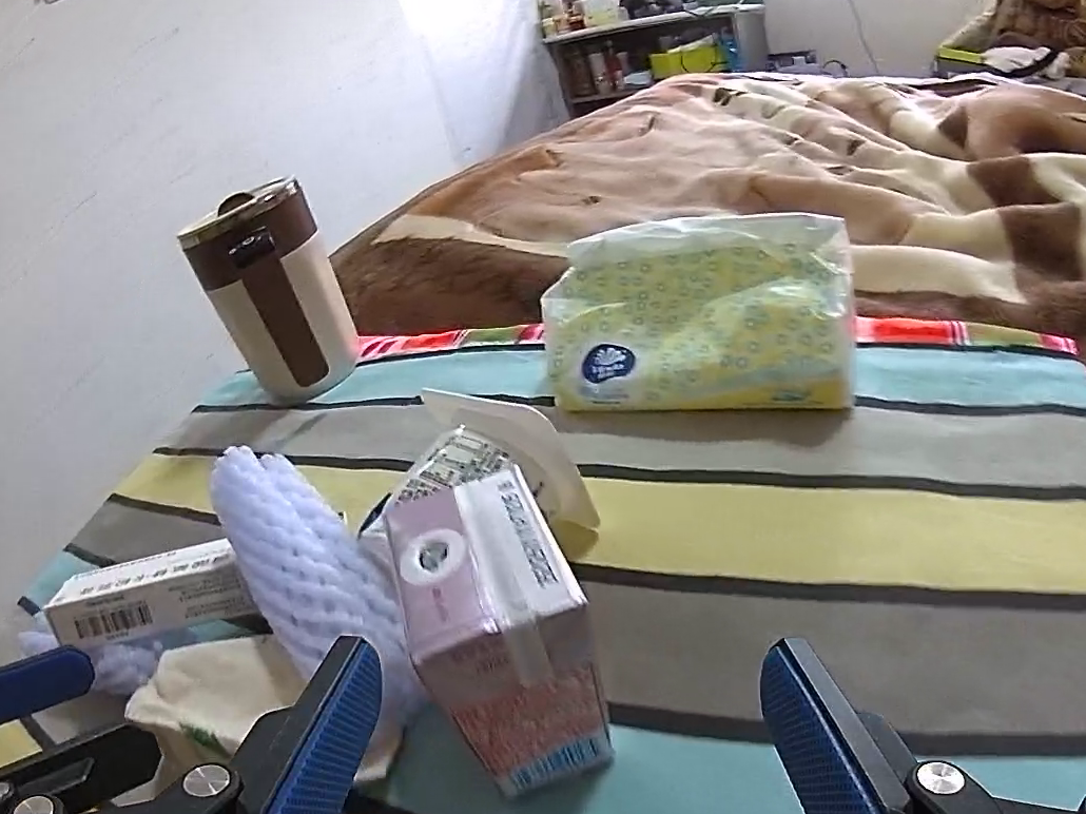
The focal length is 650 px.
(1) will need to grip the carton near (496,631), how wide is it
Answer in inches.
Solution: 1.4 in
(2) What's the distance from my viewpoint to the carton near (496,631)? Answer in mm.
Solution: 124 mm
